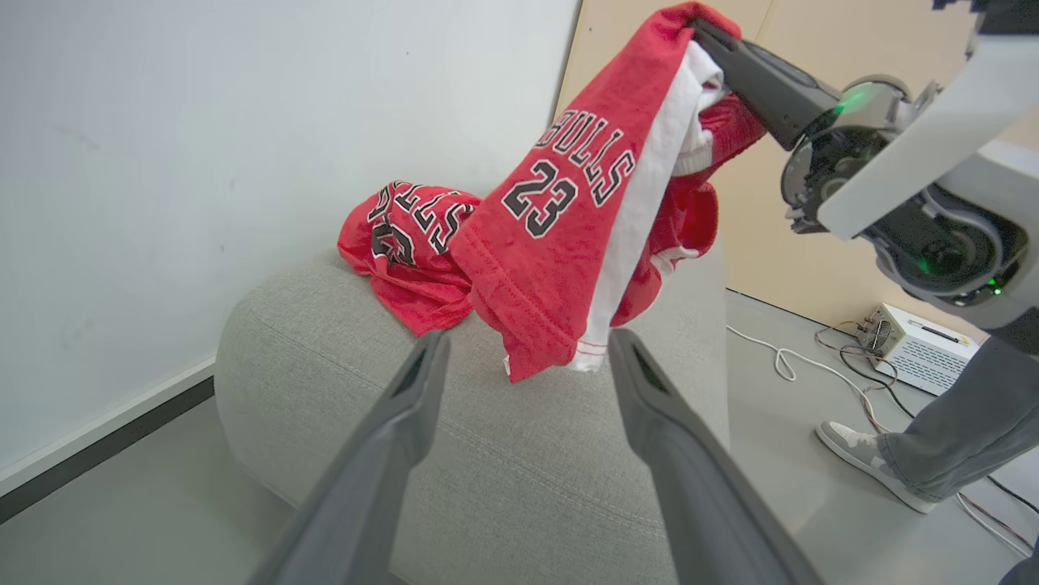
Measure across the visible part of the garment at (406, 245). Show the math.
True size ≈ 14.4 cm
Edges: (401, 320), (411, 183)
Apparent size = √((411 - 401)² + (320 - 183)²) = 137 px
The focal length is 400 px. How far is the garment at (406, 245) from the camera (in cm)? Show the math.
Depth = focal length · true size / apparent size = 400 · 14.4 / 137 = 42.0 cm
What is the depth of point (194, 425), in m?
0.621
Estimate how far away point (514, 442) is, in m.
0.338
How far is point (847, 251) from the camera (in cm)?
137.5
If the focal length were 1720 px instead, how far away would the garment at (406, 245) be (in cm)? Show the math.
Depth = focal length · true size / apparent size = 1720 · 14.4 / 137 = 180.8 cm
